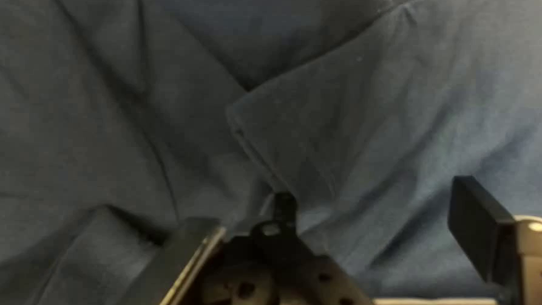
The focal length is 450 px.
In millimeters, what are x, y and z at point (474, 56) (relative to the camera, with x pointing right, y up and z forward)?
(86, 40, 182)

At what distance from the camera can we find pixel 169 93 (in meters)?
0.181

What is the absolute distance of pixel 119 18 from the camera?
0.568ft

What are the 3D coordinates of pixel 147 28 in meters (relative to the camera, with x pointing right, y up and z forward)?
(-0.047, 0.048, 0.177)

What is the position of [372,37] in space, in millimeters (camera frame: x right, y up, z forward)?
(42, 47, 180)

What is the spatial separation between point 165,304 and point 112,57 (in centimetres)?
11.6

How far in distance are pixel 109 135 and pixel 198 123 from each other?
3.5 cm

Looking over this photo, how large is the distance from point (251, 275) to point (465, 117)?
0.123 metres

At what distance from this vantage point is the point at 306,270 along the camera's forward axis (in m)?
0.096

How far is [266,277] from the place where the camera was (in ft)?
0.357

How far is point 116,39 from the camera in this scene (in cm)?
17.4

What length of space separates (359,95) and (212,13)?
67 millimetres

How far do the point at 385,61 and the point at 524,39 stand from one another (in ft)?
0.200

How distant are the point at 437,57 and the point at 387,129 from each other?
3.7cm

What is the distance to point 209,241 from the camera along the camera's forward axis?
114mm

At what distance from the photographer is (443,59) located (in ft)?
0.601

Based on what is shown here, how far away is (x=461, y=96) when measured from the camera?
0.183 meters

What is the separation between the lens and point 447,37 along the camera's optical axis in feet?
0.602
